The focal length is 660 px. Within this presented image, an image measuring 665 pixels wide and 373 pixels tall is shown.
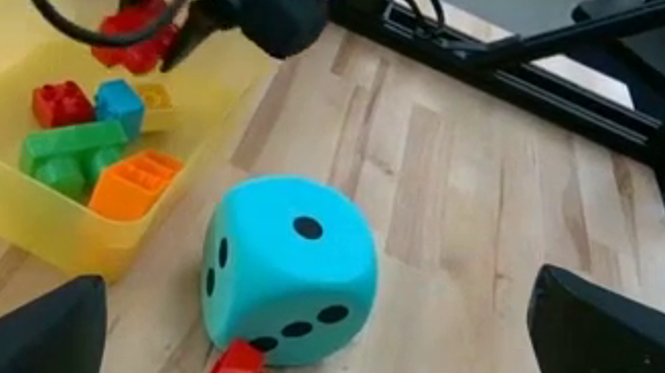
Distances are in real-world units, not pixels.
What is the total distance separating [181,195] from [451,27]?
1.456 ft

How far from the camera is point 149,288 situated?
0.380 metres

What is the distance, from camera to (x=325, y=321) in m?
0.349

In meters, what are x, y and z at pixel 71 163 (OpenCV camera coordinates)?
(-0.160, -0.014, 0.388)

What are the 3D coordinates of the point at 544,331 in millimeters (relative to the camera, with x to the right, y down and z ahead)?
(32, 22, 106)

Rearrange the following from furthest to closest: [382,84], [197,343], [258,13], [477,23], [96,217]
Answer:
[477,23]
[382,84]
[258,13]
[197,343]
[96,217]

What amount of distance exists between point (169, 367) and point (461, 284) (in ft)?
0.758

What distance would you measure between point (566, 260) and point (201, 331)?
1.073 feet

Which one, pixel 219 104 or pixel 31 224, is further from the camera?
pixel 219 104

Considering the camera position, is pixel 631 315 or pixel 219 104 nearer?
pixel 631 315

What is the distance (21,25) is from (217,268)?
0.265 metres

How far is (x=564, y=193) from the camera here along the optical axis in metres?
0.639

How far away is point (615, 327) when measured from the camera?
8.9 cm

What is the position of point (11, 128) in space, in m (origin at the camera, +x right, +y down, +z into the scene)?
(-0.219, -0.039, 0.425)

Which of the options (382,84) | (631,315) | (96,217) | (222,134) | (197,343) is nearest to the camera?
(631,315)

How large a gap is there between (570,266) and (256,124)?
0.282 metres

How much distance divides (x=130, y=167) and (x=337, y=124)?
0.817 feet

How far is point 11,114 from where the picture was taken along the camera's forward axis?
1.423 ft

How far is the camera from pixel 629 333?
86mm

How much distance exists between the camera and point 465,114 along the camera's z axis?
26.50 inches

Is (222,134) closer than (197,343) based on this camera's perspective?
No

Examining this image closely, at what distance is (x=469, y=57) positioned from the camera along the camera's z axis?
2.331ft

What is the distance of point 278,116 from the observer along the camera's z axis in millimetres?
550
